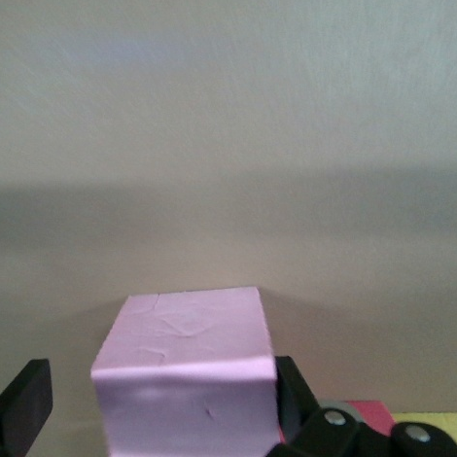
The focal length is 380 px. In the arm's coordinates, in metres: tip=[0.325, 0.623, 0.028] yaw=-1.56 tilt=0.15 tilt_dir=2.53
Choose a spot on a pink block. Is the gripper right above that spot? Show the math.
Pink block: pixel (184, 371)
Spot straight below the gripper: (163, 362)
Gap right in the picture ~ 0.012 m
Gap up in the picture ~ 0.016 m, ignoring height (the point only appears below the landing spot because of the viewpoint)
Picture right, in the arm's axes = (cos(yaw), sin(yaw)) = (cos(-1.56), sin(-1.56)) = (0.011, -1.000)
Picture up, in the arm's axes = (-sin(yaw), cos(yaw)) = (1.000, 0.011)
Move = gap right * picture right + gap up * picture up = 0.012 * (0.011, -1.000) + 0.016 * (1.000, 0.011) = (0.016, -0.012) m
Goal = tip + move = (0.325, 0.623) + (0.016, -0.012) = (0.341, 0.611) m
Length of the move = sqrt(0.016**2 + (-0.012)**2) = 0.02000 m
Lined up (within 0.02 m)? 0.02000 >= 0.02, so no
